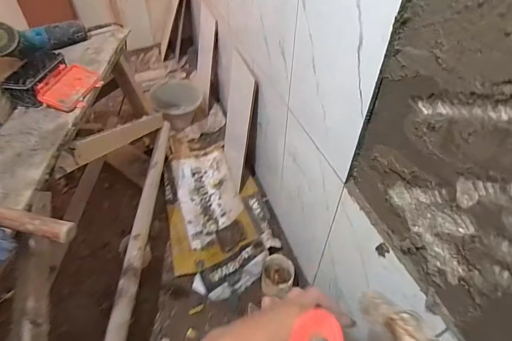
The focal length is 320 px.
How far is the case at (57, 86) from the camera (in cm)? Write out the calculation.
Edges: (1, 83), (101, 83)
Physical span: about 23.3 cm
Apparent span = 101 - 1 = 100 px
Distance from the camera = focal length * physical span / apparent span = 320 * 23.3 / 100 = 74.6 cm
